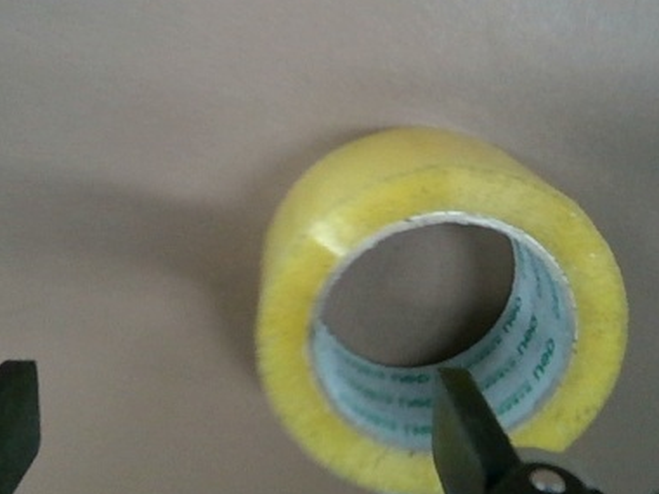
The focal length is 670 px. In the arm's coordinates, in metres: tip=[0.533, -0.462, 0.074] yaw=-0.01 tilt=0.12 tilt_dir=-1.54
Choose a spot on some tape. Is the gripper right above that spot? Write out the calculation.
Tape: at (437, 305)
Where the gripper would land: (249, 274)
Gap right in the image: about 0.069 m
Gap up in the image: about -0.015 m
Image right, in the arm's axes = (cos(yaw), sin(yaw)) = (cos(-0.01), sin(-0.01)) = (1.000, -0.010)
Image up, in the arm's axes = (-sin(yaw), cos(yaw)) = (0.010, 1.000)
Move = gap right * image right + gap up * image up = 0.069 * (1.000, -0.010) + (-0.015) * (0.010, 1.000) = (0.069, -0.016) m
New position = tip + move = (0.533, -0.462) + (0.069, -0.016) = (0.602, -0.478) m
Length of the move = sqrt(0.069^2 + (-0.016)^2) = 0.071 m
Lined up (within 0.02 m)? 0.071 >= 0.02, so no
